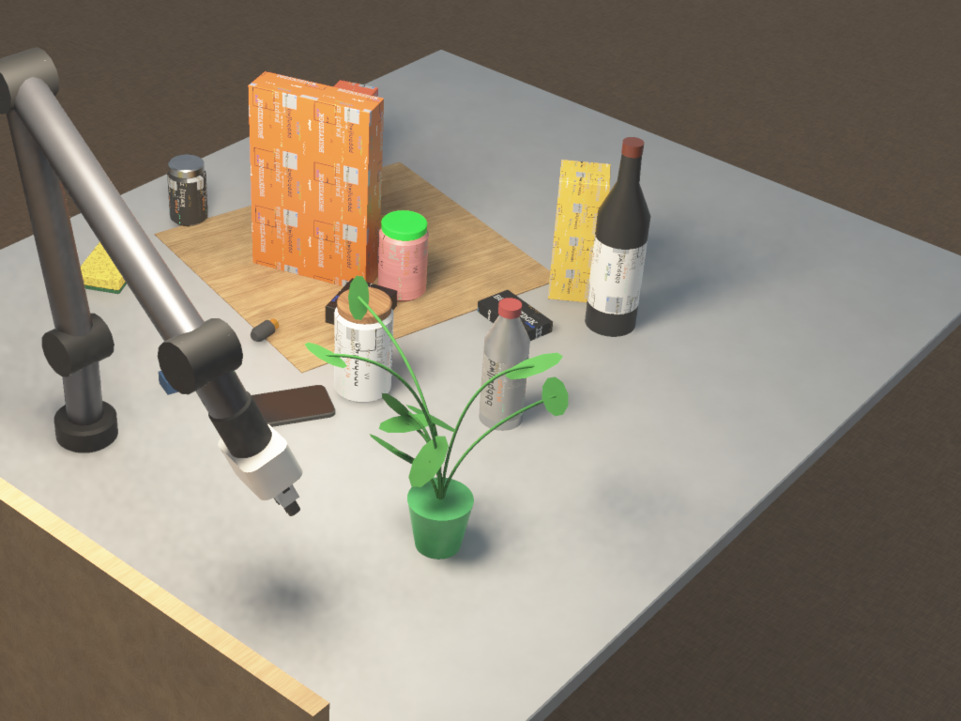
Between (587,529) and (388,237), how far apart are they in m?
0.579

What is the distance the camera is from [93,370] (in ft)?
6.600

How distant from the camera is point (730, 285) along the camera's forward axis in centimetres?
248.8

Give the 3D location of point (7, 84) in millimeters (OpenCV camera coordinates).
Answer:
(-533, -311, 1800)

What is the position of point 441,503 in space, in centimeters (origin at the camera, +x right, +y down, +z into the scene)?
(-4.7, 17.1, 190.9)

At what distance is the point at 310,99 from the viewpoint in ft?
7.404

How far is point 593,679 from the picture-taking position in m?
2.679

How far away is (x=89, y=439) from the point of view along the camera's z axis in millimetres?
2043

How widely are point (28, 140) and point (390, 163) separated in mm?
970

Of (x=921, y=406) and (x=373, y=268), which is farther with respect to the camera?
(x=921, y=406)

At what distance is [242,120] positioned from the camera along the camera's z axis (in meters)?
4.257

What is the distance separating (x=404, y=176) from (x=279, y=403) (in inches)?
26.59

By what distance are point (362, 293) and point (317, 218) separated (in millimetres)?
425

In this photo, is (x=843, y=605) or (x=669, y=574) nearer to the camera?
(x=669, y=574)

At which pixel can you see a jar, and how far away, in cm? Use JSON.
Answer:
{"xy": [187, 190], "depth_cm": 248.6}

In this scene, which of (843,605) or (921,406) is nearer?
(843,605)

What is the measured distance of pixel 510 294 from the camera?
2.391m

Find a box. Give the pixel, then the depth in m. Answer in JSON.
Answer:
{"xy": [576, 227], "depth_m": 2.346}

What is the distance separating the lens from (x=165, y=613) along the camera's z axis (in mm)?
1413
